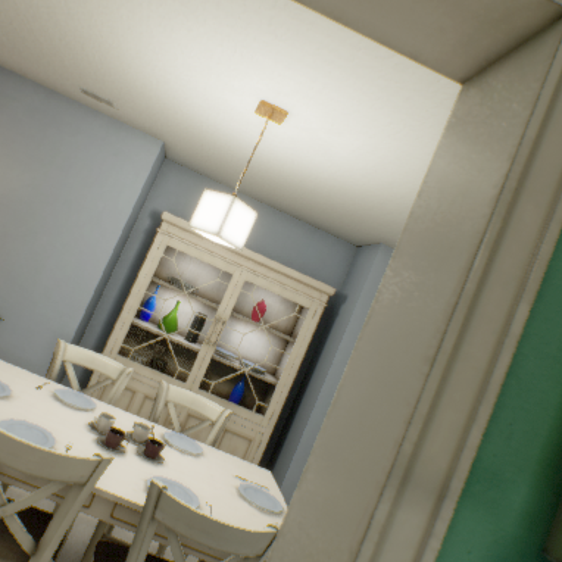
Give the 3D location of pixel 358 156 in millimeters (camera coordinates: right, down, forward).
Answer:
(378, -637, 2414)

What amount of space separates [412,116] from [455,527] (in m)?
1.56

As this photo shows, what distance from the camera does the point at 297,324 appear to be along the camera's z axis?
4187mm

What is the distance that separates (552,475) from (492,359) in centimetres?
18

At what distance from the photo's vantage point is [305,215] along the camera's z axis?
4.09 metres

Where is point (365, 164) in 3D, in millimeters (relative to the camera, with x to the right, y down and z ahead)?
(423, -612, 2470)

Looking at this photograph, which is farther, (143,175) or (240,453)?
(240,453)

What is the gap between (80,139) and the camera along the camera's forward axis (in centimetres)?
342

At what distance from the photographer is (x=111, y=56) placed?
2.35 metres

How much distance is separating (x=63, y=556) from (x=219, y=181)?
294 centimetres

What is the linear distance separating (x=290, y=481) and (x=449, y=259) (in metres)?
3.55

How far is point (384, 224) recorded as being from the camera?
3.41 metres

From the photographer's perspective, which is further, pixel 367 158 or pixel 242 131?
pixel 242 131

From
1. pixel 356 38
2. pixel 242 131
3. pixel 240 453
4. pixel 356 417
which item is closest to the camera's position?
pixel 356 417

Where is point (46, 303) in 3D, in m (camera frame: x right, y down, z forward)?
(-1.78, 0.17, 3.39)

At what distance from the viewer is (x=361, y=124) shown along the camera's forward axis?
6.75 ft

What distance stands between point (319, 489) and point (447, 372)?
0.28m

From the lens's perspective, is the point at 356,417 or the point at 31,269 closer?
the point at 356,417

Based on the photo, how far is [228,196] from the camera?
2104mm

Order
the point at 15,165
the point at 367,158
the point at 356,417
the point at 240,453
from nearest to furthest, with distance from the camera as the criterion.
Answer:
the point at 356,417 → the point at 367,158 → the point at 15,165 → the point at 240,453

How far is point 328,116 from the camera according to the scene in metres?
2.10

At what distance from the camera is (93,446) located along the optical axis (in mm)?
1973

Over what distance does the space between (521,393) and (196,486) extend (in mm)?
1768
